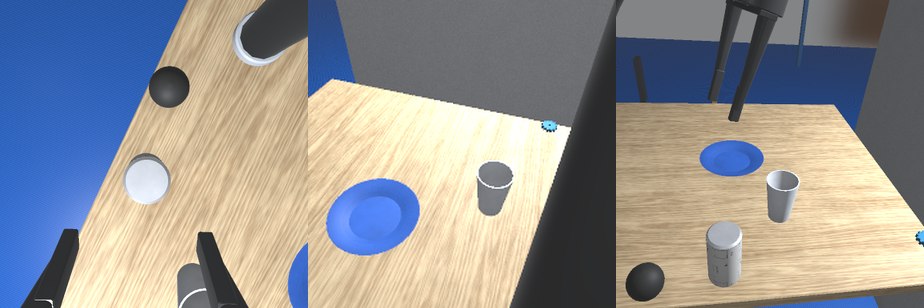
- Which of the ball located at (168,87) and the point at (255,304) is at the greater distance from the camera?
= point at (255,304)
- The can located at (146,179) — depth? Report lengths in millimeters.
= 402
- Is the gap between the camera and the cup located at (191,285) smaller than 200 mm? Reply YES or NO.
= NO
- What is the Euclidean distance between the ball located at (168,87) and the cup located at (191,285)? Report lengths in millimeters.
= 299
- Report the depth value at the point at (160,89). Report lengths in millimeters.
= 457
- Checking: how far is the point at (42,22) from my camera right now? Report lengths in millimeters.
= 1156
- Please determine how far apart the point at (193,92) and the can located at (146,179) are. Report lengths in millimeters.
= 202
